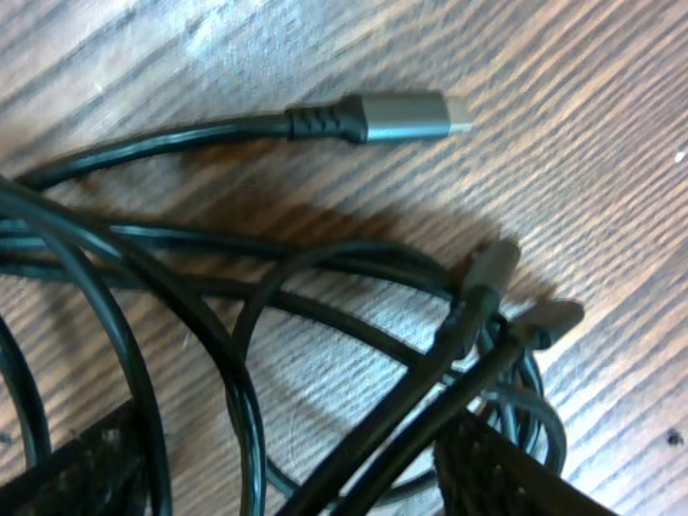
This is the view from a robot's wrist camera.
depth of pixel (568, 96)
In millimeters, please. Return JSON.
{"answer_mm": 115}
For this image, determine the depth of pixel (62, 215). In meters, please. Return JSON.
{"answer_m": 0.080}
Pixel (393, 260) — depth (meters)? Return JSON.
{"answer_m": 0.114}
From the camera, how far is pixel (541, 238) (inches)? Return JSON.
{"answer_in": 4.9}
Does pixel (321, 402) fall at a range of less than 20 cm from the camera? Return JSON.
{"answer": true}
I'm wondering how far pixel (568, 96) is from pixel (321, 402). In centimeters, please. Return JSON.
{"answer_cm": 9.8}
